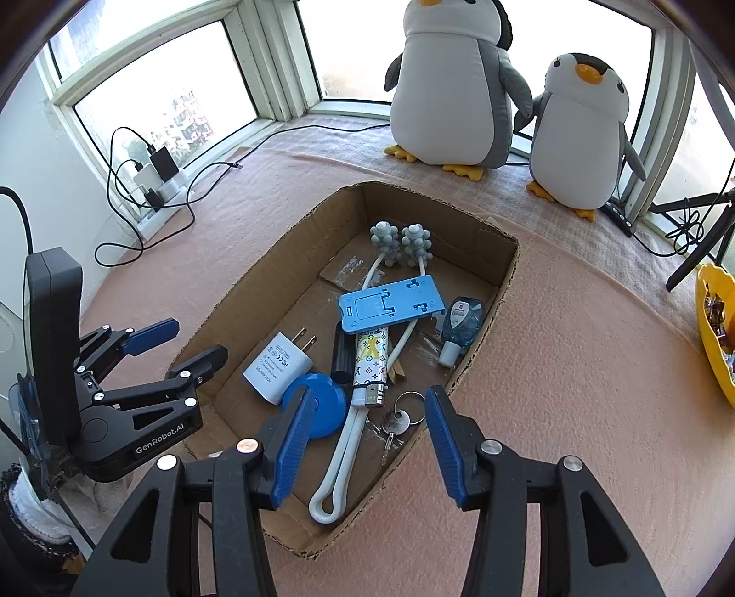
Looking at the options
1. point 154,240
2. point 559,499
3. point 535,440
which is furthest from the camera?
point 154,240

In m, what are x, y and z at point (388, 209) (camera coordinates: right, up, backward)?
(0.019, 0.108, -0.262)

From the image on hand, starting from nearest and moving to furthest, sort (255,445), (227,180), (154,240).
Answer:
(255,445), (154,240), (227,180)

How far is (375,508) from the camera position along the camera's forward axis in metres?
0.173

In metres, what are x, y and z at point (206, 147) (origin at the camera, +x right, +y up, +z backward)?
(-0.365, 0.385, -0.472)

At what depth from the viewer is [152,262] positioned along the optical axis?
0.356m

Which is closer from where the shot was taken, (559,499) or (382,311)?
(559,499)

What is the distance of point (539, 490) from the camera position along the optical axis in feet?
0.200

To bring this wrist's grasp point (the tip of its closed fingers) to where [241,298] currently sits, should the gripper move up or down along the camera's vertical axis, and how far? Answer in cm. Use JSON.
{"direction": "up", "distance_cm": 5.4}

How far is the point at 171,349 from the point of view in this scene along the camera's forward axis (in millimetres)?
267

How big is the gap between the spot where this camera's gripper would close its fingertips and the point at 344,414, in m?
0.071

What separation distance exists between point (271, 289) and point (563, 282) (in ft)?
0.925

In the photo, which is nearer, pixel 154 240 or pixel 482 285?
pixel 482 285

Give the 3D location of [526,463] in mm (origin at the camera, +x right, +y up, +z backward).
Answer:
(49, -45, -70)

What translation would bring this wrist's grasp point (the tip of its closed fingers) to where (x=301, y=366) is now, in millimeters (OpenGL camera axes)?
(-52, 1, -79)

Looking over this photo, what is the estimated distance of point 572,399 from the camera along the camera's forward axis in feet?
0.607

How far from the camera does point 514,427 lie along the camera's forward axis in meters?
0.185

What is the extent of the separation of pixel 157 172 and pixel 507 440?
2.122 ft

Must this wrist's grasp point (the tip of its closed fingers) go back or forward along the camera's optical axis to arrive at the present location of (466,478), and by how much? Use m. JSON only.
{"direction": "back", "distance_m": 0.063}

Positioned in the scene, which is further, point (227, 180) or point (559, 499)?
point (227, 180)

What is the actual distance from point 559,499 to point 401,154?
1.420ft

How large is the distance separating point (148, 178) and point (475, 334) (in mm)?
581

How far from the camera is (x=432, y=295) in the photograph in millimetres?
213

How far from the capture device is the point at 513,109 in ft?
0.864

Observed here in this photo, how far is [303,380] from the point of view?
8.08 inches

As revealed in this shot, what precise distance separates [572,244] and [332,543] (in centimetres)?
35.9

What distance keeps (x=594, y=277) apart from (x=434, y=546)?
0.975 ft
